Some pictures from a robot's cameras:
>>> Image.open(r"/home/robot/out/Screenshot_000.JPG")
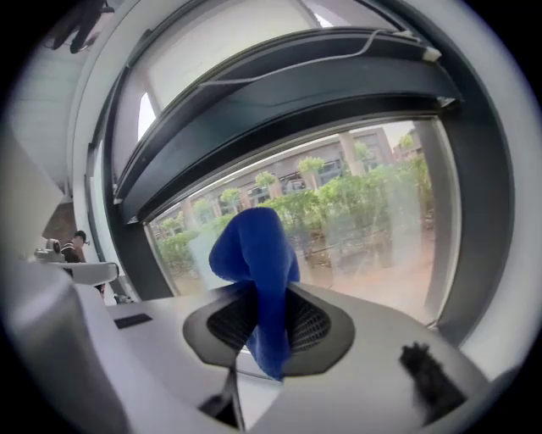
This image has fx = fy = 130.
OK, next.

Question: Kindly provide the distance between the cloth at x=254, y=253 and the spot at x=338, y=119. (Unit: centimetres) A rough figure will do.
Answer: 19

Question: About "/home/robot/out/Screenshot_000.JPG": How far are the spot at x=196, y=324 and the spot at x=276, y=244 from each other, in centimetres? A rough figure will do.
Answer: 7

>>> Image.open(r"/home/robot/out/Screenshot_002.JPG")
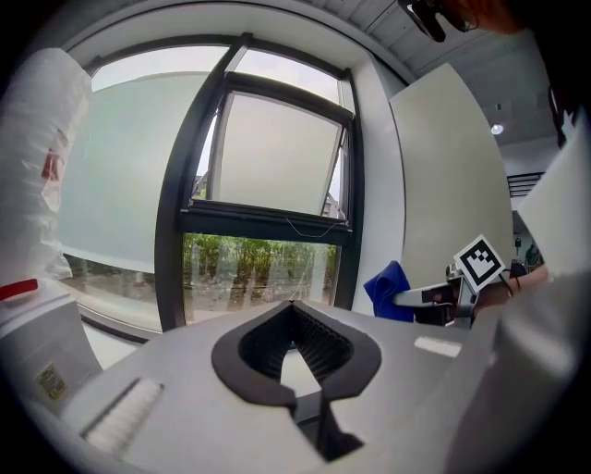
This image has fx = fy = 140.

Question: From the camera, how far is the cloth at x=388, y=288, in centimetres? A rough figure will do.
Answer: 21

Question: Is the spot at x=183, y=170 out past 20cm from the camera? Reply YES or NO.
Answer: YES.

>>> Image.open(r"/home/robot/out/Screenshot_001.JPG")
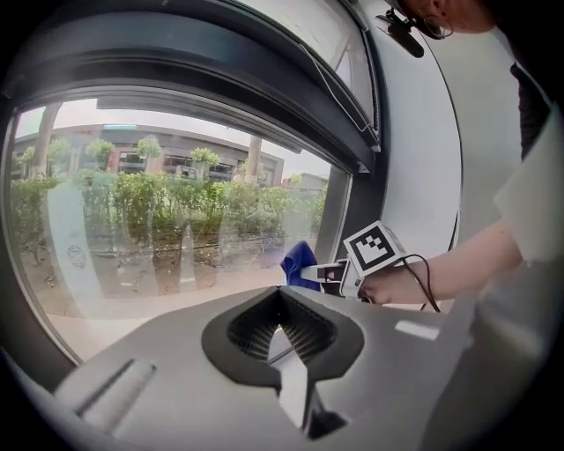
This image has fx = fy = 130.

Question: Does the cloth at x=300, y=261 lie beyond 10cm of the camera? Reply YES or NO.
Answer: YES.

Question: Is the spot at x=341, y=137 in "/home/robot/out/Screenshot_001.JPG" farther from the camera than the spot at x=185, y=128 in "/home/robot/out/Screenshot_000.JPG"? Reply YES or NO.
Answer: YES.

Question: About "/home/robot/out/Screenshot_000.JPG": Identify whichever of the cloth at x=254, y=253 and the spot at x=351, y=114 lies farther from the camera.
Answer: spot at x=351, y=114

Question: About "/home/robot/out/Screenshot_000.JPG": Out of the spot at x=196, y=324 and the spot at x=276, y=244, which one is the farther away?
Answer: spot at x=276, y=244

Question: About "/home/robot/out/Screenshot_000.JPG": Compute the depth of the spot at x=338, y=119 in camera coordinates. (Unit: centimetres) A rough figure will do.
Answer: 13

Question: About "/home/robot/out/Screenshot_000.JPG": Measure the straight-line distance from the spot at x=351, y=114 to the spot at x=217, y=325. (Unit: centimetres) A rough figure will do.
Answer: 24

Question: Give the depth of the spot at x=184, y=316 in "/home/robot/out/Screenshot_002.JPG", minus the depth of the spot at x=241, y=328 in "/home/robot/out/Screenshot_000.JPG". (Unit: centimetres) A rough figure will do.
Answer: 46

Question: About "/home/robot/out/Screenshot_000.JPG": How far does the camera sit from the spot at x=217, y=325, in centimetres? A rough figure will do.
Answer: 5

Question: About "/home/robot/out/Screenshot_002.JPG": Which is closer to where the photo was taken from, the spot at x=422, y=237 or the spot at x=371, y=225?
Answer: spot at x=422, y=237

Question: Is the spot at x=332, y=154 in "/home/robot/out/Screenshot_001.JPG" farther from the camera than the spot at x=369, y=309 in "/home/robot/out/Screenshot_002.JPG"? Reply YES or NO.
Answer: NO.

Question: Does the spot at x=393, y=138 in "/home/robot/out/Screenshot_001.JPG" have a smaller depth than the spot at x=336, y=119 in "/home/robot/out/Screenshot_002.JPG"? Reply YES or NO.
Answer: YES.

